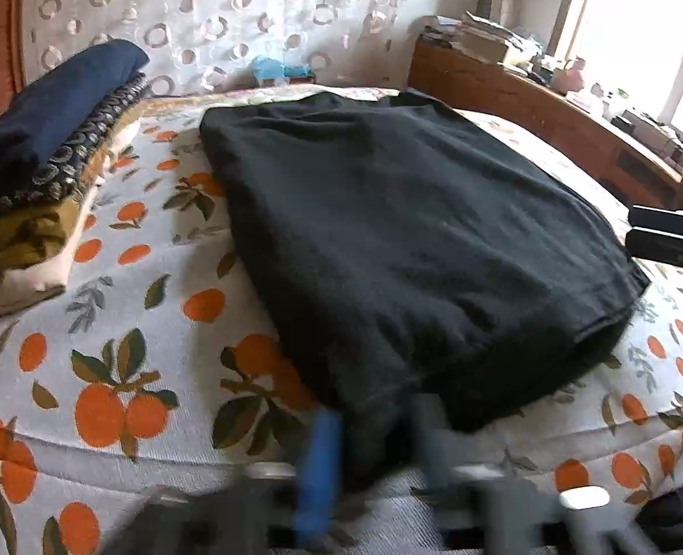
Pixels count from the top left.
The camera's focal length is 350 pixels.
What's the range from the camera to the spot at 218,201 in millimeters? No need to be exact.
About 213mm
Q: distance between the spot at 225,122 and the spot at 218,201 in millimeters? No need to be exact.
About 104mm
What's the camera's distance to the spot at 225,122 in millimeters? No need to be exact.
About 271mm
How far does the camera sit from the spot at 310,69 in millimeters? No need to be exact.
About 1747mm
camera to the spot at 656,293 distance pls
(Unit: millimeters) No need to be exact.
About 204mm
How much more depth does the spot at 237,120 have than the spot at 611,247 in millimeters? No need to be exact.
About 77mm
